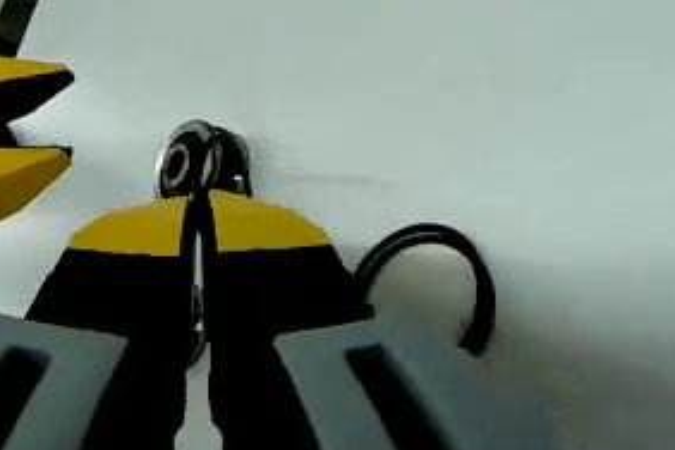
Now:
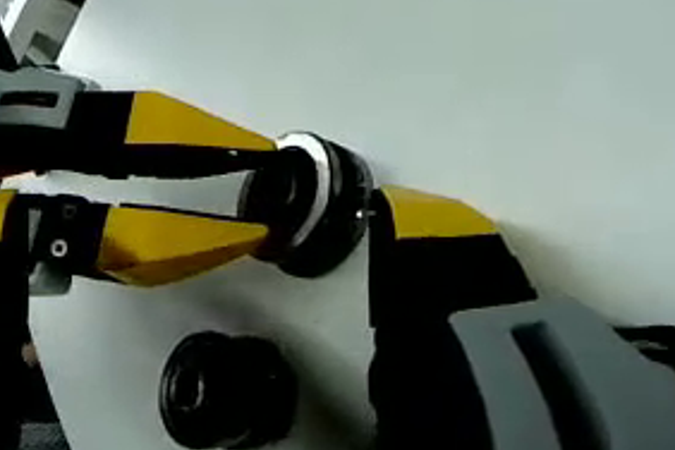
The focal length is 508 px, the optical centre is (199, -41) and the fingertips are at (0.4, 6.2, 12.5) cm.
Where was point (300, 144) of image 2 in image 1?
[194, 130]
